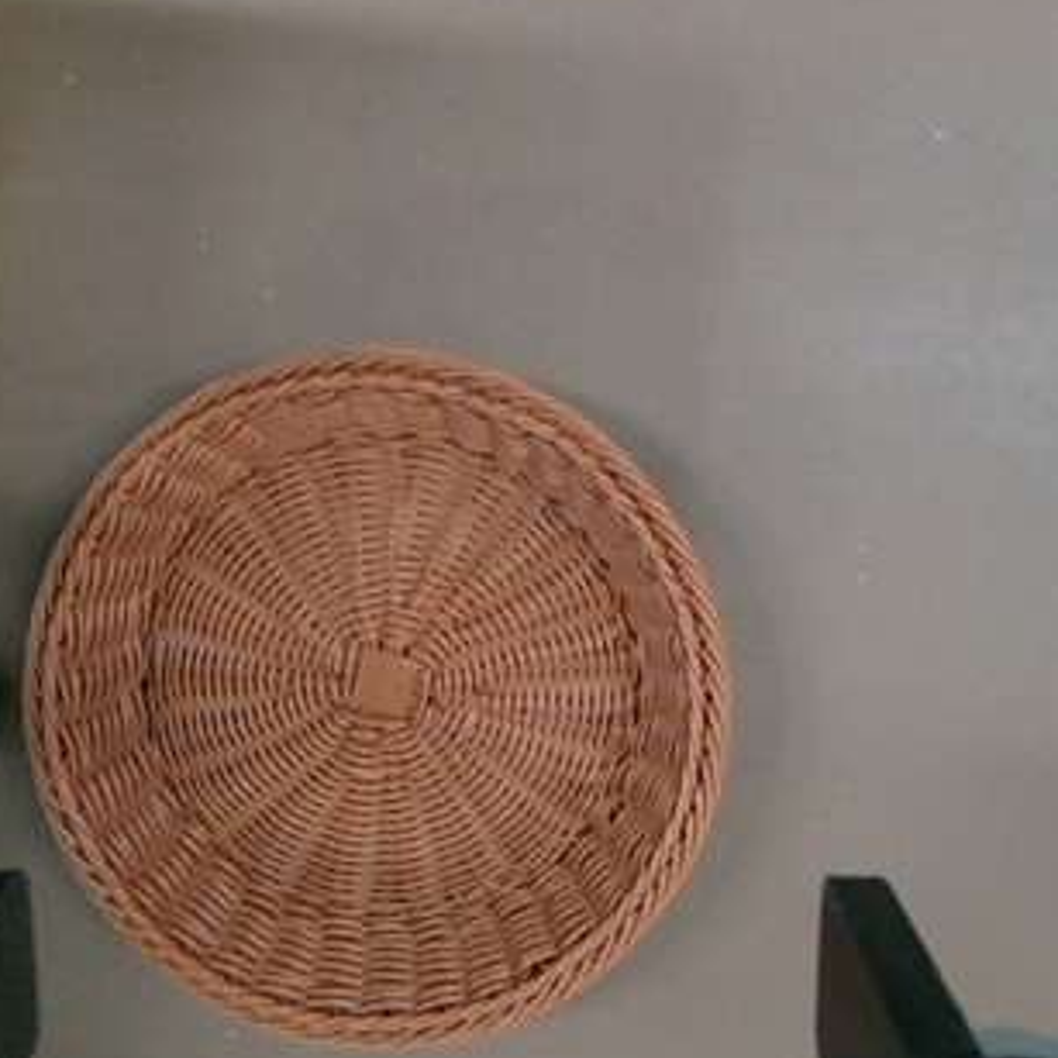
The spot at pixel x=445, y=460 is 1.8 cm above the table.
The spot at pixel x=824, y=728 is 0.0 cm above the table.
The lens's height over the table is 59.3 cm.
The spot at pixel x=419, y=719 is 1.7 cm above the table.
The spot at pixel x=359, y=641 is 1.7 cm above the table.
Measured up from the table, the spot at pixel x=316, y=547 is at 1.6 cm.
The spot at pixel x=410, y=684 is 1.8 cm above the table.
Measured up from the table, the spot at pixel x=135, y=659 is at 1.8 cm.
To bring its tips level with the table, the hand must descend 43.4 cm.
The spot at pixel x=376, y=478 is 1.7 cm above the table.
